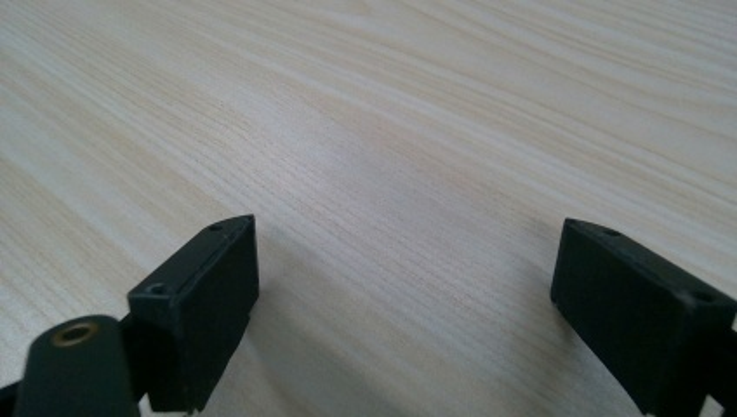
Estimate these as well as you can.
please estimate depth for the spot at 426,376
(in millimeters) 94 millimeters
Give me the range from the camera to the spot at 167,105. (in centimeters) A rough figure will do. 14 centimeters
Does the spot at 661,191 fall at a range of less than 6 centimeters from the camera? No
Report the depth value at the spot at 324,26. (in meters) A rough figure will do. 0.16 meters
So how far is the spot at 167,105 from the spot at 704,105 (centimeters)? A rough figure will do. 20 centimeters
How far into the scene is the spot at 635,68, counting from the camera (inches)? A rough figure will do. 6 inches
